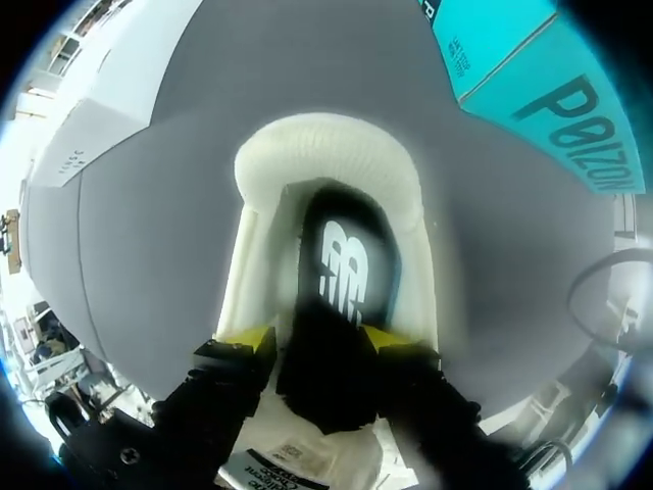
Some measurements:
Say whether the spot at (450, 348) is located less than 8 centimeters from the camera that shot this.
No.

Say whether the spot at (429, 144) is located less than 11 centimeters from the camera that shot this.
No.

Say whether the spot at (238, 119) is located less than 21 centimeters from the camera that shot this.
Yes.

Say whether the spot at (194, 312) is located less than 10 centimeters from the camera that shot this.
No.

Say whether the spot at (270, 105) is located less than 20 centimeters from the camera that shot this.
Yes.

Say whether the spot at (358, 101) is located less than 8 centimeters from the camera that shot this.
No.

